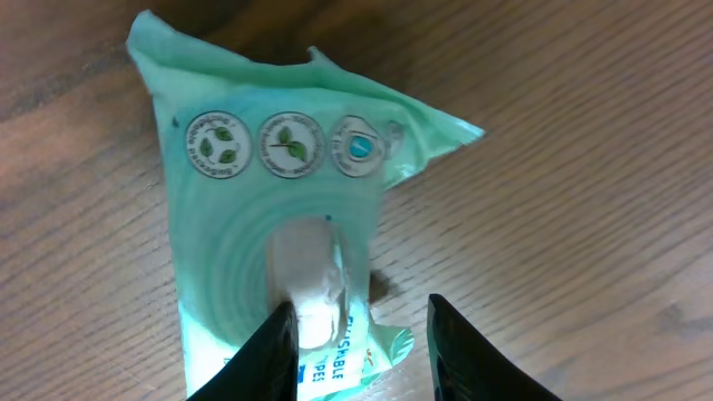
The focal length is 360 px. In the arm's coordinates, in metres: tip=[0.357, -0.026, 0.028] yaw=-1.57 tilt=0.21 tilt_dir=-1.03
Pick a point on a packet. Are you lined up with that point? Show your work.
Packet: at (293, 139)
Going straight down, the gripper lands at: (334, 264)
Offset right in the image: about -0.013 m
Offset up in the image: about 0.048 m
Image right, in the arm's axes = (cos(yaw), sin(yaw)) = (cos(-1.57), sin(-1.57)) = (0.001, -1.000)
Image up, in the arm's axes = (-sin(yaw), cos(yaw)) = (1.000, 0.001)
Move = offset right * image right + offset up * image up = -0.013 * (0.001, -1.000) + 0.048 * (1.000, 0.001) = (0.048, 0.013) m
Goal = tip + move = (0.357, -0.026) + (0.048, 0.013) = (0.405, -0.013) m
Length of the move = sqrt(0.048^2 + 0.013^2) = 0.050 m
Lined up (within 0.02 m)? 0.050 >= 0.02, so no
